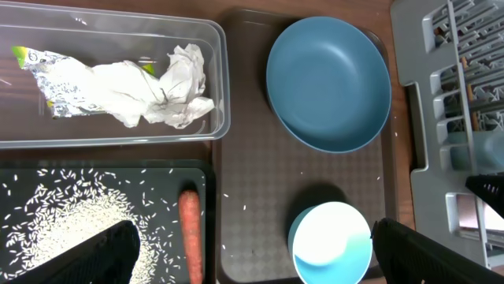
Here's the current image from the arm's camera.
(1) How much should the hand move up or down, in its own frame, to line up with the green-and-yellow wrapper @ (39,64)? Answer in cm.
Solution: 2.7 cm up
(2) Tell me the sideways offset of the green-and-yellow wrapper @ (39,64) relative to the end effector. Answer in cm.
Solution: 23.2 cm left
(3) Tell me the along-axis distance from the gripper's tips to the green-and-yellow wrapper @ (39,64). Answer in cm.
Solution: around 21.3 cm
